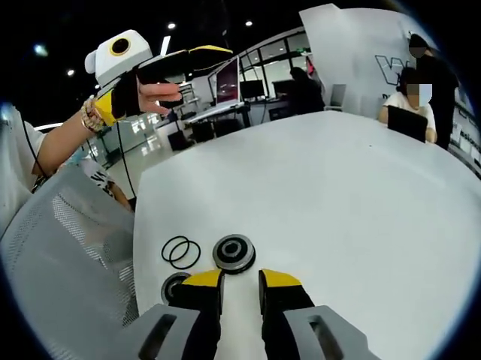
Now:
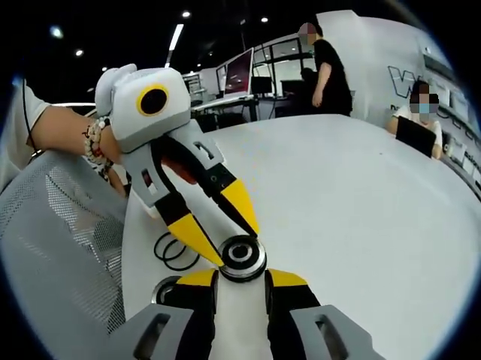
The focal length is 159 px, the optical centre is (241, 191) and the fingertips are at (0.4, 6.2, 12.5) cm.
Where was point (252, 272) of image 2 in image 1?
[242, 265]
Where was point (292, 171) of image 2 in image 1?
[282, 173]
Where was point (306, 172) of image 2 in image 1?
[295, 172]
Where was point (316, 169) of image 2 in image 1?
[304, 169]
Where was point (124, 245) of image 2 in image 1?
[134, 251]
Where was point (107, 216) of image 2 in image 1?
[116, 229]
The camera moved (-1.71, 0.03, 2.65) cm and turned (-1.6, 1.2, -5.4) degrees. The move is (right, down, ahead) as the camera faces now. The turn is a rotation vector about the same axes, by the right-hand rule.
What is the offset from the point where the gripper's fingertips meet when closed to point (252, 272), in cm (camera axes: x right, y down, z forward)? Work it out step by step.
In image 1: (242, 265)
Lens distortion: too large to triangulate
Depth by eye ≈ 11.2 cm
Right of the camera ≈ 0.8 cm
Down from the camera ≈ 6.3 cm
From the fingertips = (right, down, depth) - fingertips = (0.8, 6.3, 11.2) - (0.4, 6.2, 12.5) = (0.4, 0.1, -1.3) cm
Would closing now pinch that exact spot? yes
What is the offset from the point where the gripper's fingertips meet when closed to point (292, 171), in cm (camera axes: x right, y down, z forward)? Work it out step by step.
In image 1: (282, 173)
Lens distortion: too large to triangulate
Depth by eye ≈ 26.2 cm
Right of the camera ≈ 8.7 cm
Down from the camera ≈ -3.5 cm
From the fingertips = (right, down, depth) - fingertips = (8.7, -3.5, 26.2) - (0.4, 6.2, 12.5) = (8.3, -9.7, 13.7) cm
Would closing now pinch that exact spot? no
